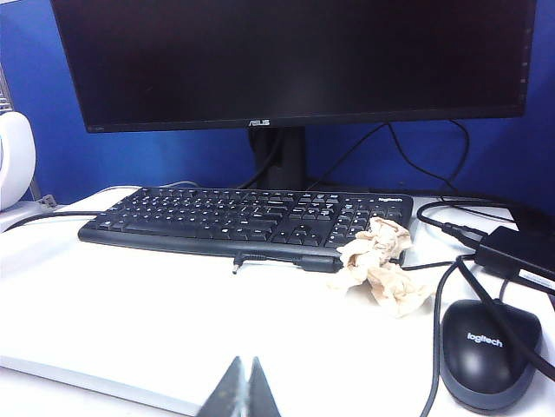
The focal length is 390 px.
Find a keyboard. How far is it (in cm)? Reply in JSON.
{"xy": [246, 223], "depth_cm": 49.4}
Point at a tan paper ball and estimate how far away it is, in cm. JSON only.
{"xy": [381, 265], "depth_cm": 36.9}
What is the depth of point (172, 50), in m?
0.525
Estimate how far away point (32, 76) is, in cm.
82.3
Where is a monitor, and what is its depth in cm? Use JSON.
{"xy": [295, 62], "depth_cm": 47.4}
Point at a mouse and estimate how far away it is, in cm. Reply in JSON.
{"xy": [489, 351], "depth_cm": 24.1}
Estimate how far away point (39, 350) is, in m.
0.332
